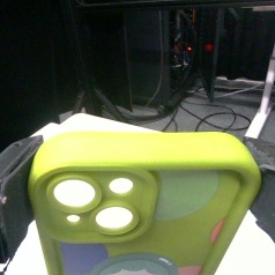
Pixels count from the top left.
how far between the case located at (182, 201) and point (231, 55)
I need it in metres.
~2.24m

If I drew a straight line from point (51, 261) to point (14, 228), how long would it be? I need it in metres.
~0.03m

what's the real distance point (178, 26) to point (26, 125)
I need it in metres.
~1.33m

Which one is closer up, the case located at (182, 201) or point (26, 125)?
the case located at (182, 201)

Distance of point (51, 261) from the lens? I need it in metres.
~0.09m

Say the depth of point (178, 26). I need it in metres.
~1.91m

